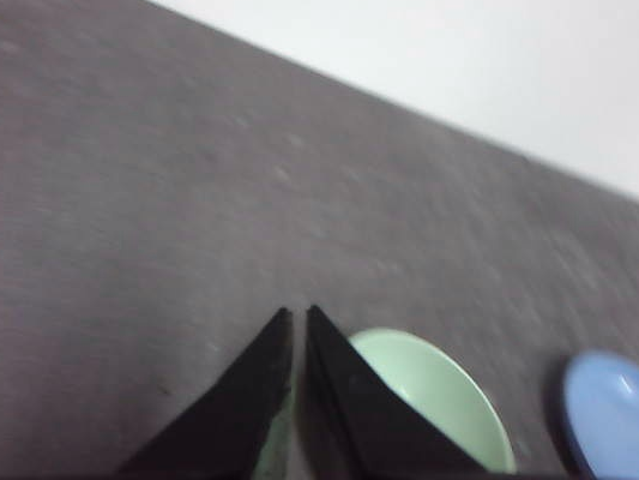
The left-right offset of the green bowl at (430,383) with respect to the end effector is 9.5 cm to the right.
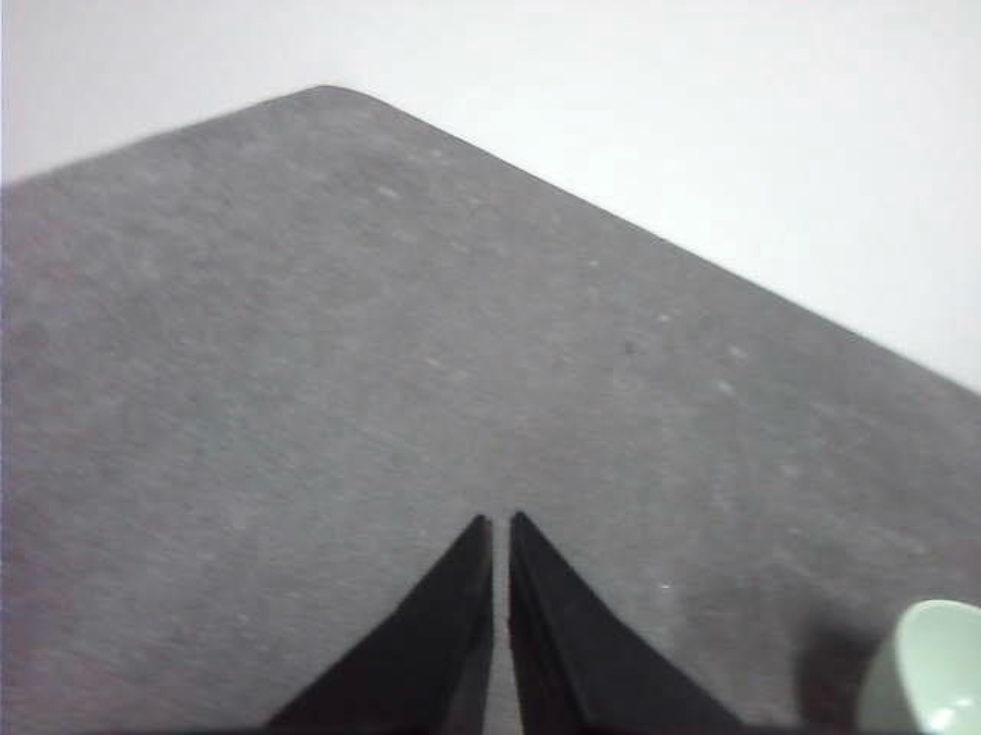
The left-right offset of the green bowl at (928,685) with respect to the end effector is 17.6 cm to the right.
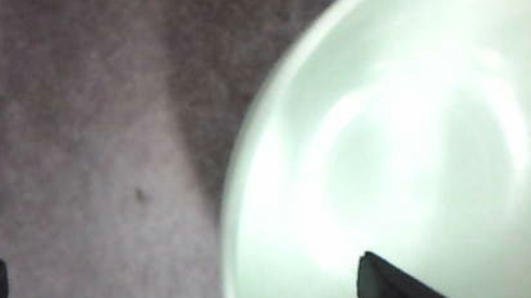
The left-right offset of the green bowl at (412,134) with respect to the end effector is 6.6 cm to the right.
